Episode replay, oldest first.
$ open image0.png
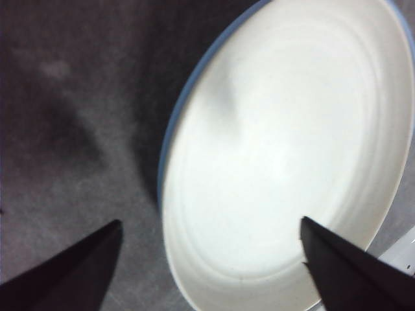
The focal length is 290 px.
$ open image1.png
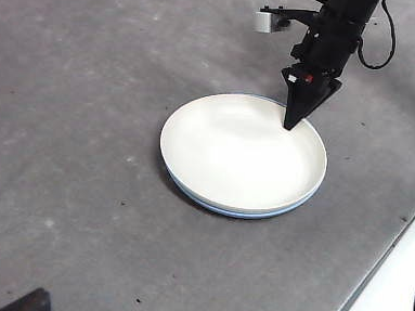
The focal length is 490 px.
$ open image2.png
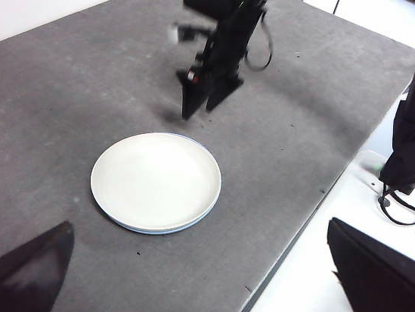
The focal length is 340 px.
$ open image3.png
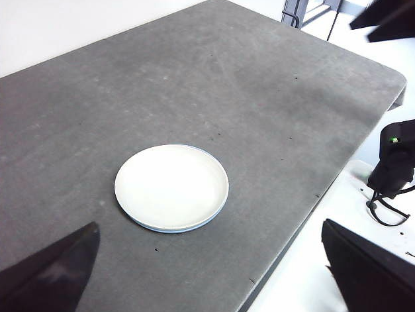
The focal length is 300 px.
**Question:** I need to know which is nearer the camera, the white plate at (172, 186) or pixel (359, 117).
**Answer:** The white plate at (172, 186)

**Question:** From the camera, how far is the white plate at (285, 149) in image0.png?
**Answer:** 0.189 m

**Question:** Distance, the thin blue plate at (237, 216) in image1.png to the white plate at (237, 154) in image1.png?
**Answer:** 0.092 m

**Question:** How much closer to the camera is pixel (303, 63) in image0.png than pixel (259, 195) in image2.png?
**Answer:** 0.403 m

